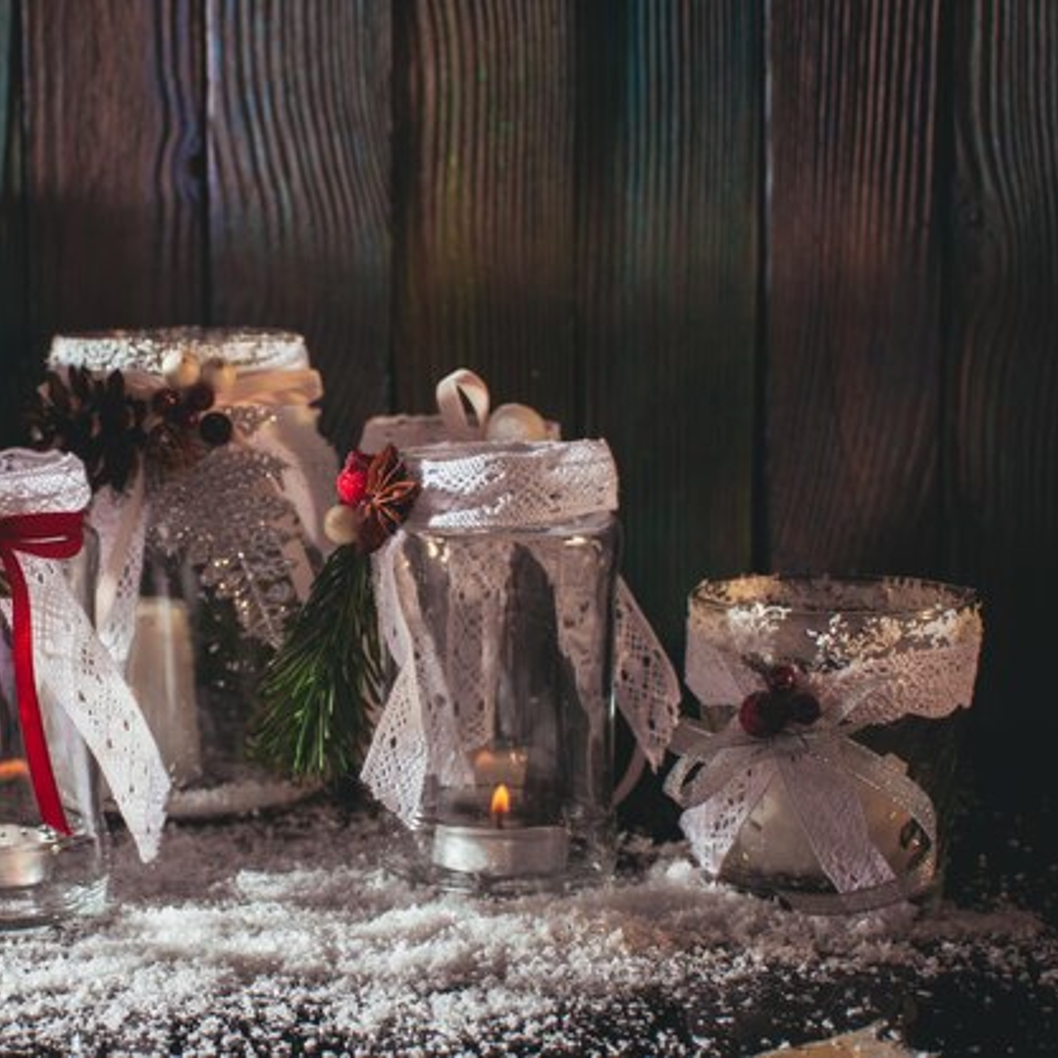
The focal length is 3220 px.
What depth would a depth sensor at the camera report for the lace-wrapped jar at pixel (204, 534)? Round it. 39 inches
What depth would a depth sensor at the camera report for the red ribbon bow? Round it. 34 inches
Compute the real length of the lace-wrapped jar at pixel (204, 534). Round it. 6 inches
